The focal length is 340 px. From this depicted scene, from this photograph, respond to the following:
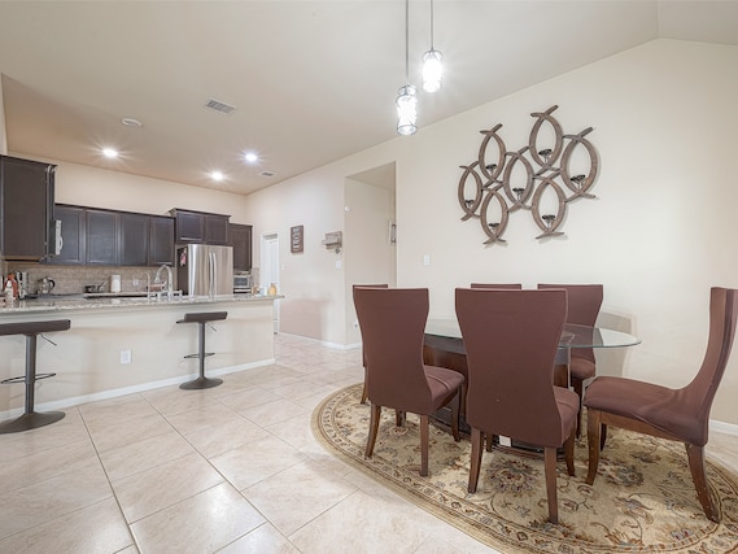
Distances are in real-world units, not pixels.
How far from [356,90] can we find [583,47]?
195 cm

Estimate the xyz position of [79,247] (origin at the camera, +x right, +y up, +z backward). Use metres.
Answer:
(-4.33, 0.45, -5.11)

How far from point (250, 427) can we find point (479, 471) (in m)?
1.63

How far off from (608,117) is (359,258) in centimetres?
353

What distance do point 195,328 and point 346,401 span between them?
1.90 metres

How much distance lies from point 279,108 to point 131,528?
3.67 metres

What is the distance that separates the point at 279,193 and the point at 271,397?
442 centimetres

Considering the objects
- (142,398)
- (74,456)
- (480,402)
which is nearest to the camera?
(480,402)

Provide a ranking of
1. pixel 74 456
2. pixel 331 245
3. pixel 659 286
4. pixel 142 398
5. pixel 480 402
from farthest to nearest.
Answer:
pixel 331 245, pixel 142 398, pixel 659 286, pixel 74 456, pixel 480 402

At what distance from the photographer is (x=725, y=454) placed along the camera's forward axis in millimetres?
2058

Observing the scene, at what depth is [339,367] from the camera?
13.6 feet

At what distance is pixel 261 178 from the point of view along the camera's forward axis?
20.4 ft

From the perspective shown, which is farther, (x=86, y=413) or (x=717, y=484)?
(x=86, y=413)

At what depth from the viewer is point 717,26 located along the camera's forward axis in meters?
2.19

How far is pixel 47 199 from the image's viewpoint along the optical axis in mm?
3397

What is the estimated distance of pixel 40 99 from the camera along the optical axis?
3.48 metres

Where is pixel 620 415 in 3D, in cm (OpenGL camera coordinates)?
(125, -69, -164)

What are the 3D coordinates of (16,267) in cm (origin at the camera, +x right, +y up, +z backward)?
(-500, 13, -486)

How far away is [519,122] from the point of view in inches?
130

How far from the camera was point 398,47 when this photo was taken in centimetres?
266

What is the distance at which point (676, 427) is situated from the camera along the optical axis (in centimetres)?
148

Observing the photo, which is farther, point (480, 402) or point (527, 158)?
point (527, 158)

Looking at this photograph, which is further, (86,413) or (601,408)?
(86,413)
